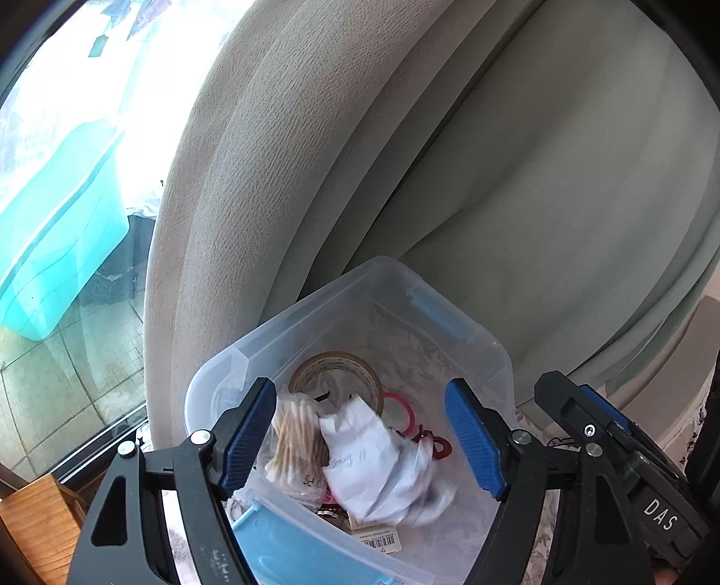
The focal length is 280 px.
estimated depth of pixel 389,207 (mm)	375
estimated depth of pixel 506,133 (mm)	269
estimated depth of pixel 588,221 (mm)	264
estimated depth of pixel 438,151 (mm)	312
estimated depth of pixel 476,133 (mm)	283
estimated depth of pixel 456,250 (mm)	374
